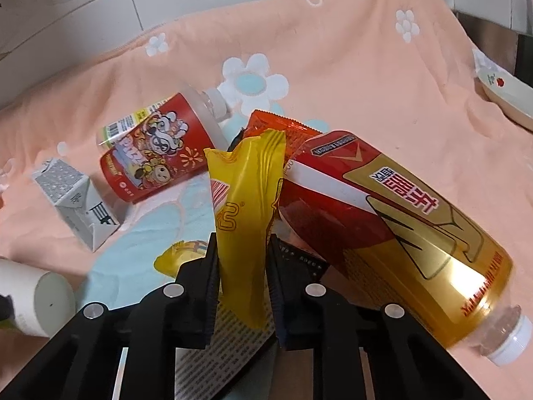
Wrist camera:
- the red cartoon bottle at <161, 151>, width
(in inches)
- About 2.7 inches
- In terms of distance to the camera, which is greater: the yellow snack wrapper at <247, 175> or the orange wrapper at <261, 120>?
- The orange wrapper
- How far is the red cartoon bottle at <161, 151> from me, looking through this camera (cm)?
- About 22.6 centimeters
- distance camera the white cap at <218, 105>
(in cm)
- About 35.1 centimeters
